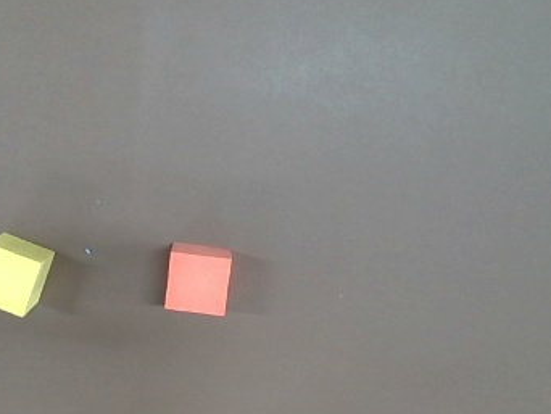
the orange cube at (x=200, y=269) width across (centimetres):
6.0
